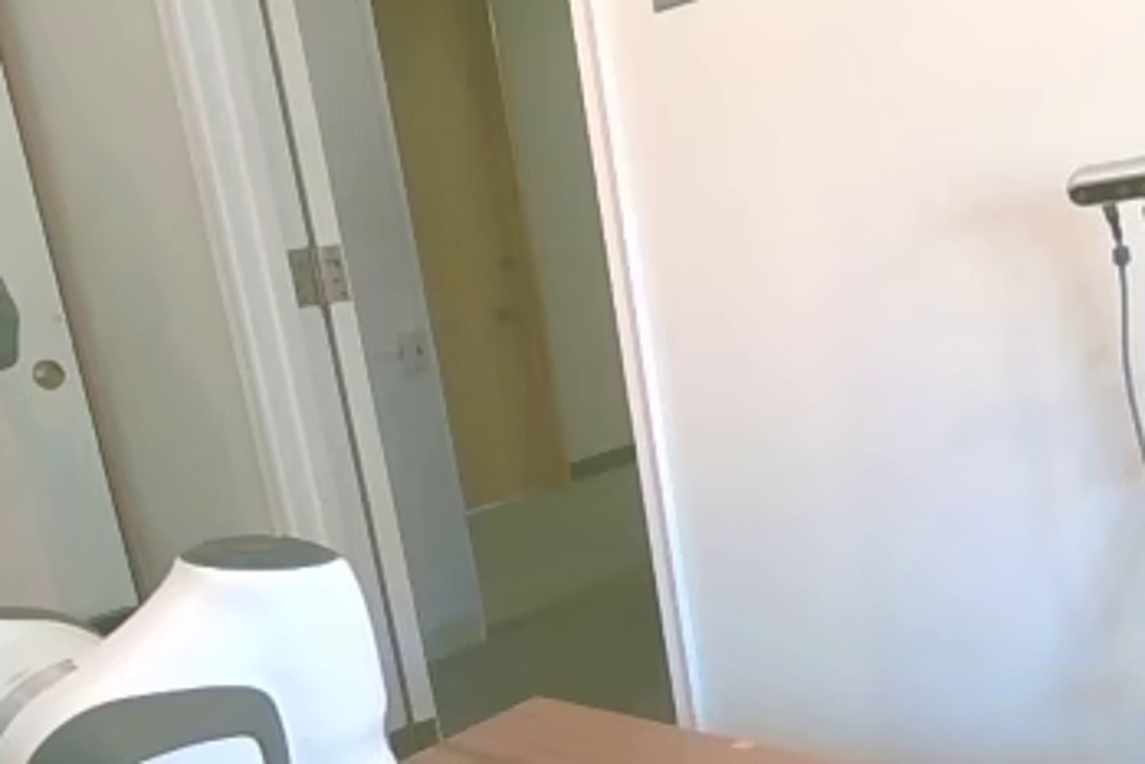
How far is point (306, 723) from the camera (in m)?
0.582
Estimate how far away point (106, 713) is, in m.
0.515
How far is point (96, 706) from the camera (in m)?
0.516
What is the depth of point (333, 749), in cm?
59.4
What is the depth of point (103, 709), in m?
0.516
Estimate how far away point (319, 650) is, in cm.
58.1
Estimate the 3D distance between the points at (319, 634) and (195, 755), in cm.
7.7
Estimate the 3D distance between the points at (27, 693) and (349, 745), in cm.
13.5
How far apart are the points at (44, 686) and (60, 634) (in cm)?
6.7
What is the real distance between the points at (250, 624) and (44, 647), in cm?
9.6
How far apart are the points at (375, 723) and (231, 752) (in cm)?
8.3
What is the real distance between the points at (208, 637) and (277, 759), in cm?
6.0
